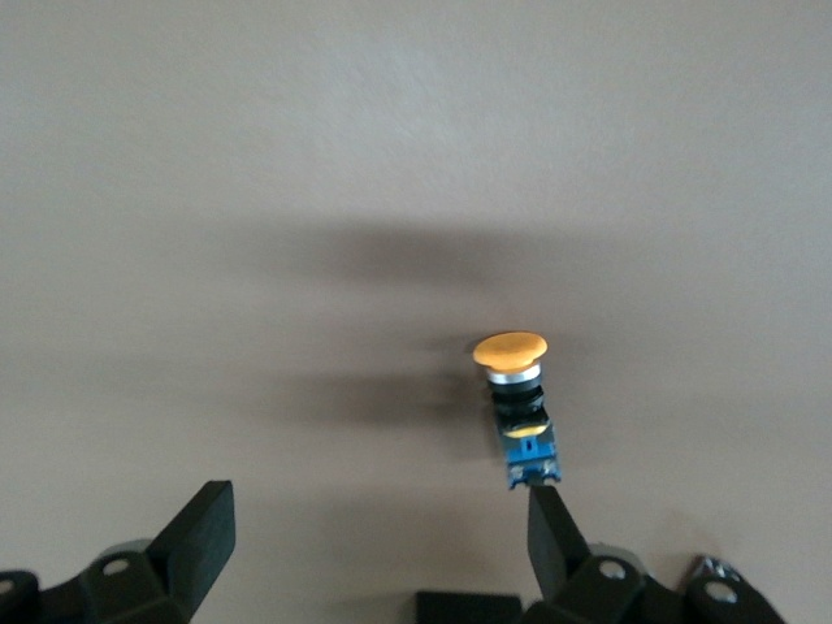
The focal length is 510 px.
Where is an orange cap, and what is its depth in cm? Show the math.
Position in the image: (510, 347)
Edge pixels: (472, 352), (545, 352)
Size in the image = 545 − 472 = 73 px
Real size ≈ 3.8 cm
Distance from the camera = focal length × real size / size in the image = 510 × 3.8 / 73 = 26.5 cm
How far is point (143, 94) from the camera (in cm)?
25.6
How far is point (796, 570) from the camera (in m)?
0.32
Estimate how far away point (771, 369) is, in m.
0.29
